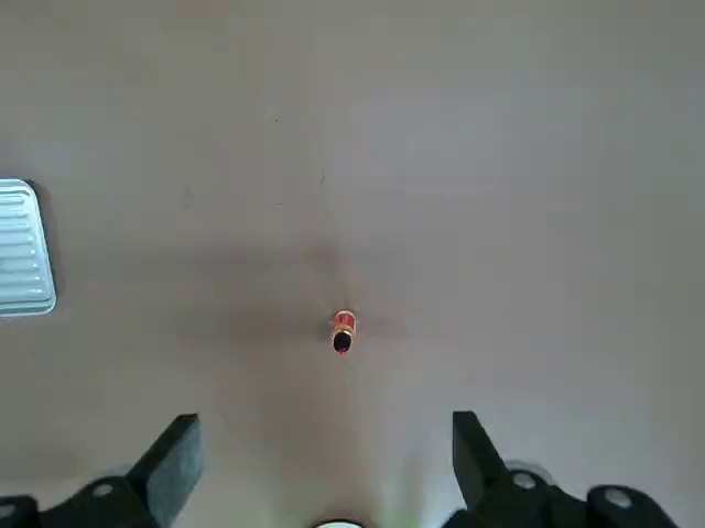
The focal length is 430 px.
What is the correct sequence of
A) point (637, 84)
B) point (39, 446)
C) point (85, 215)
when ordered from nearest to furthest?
point (637, 84)
point (85, 215)
point (39, 446)

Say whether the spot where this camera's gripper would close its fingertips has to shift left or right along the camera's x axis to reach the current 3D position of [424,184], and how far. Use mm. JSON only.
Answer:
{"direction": "right", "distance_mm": 108}

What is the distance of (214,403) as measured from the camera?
2.193 ft

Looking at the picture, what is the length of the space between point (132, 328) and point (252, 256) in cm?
22.0

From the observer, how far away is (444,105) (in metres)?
0.578

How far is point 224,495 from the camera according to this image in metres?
0.699

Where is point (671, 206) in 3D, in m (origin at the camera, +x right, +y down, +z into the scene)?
(0.446, -0.084, 0.595)

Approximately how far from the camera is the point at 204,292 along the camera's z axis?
0.635m

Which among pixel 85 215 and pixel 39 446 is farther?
pixel 39 446

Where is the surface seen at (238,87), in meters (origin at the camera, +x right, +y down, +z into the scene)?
(-0.158, -0.244, 0.580)

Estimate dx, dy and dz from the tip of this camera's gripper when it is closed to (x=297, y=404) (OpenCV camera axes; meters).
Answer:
(-0.079, 0.162, 0.511)

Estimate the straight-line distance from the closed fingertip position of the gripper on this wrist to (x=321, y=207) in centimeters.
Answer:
47.5

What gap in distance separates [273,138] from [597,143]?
44.6 cm

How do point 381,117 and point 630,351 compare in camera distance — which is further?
point 630,351

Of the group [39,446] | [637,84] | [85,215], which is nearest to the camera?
[637,84]

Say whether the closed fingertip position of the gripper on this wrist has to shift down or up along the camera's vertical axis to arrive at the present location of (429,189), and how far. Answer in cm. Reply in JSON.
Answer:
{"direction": "up", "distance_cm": 16.2}

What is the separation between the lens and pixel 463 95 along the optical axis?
1.886 ft

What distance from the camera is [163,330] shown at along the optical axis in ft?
2.124

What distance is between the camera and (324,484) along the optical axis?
0.691 m

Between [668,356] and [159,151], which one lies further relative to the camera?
[668,356]

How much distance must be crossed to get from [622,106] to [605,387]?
411 mm

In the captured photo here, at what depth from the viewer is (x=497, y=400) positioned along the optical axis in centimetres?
65.6

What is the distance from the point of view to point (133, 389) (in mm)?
666

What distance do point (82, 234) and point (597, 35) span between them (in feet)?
2.517

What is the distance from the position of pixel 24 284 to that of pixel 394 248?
553 mm

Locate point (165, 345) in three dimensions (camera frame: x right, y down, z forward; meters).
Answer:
(-0.289, 0.123, 0.652)
